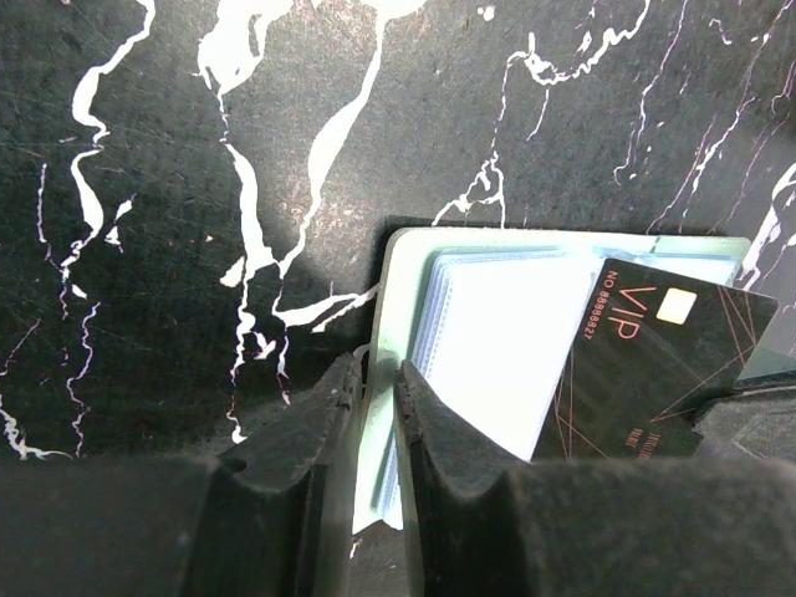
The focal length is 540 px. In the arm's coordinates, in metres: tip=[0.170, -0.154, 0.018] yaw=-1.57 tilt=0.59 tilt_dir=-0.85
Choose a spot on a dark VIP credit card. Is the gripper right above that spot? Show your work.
Dark VIP credit card: at (673, 328)
Where the gripper would land: (373, 365)
Gap right in the picture ≈ 0.095 m
Gap up in the picture ≈ -0.001 m
Picture right, in the arm's axes = (cos(yaw), sin(yaw)) = (cos(-1.57), sin(-1.57)) = (0.001, -1.000)
Picture up, in the arm's axes = (-sin(yaw), cos(yaw)) = (1.000, 0.001)
Move = gap right × picture right + gap up × picture up = 0.095 × (0.001, -1.000) + (-0.001) × (1.000, 0.001) = (-0.001, -0.095) m
Goal = tip + move = (0.170, -0.154) + (-0.001, -0.095) = (0.169, -0.249) m
Distance to move = √((-0.001)² + (-0.095)²) = 0.095 m
Lined up (within 0.02 m)? 0.095 ≥ 0.02, so no
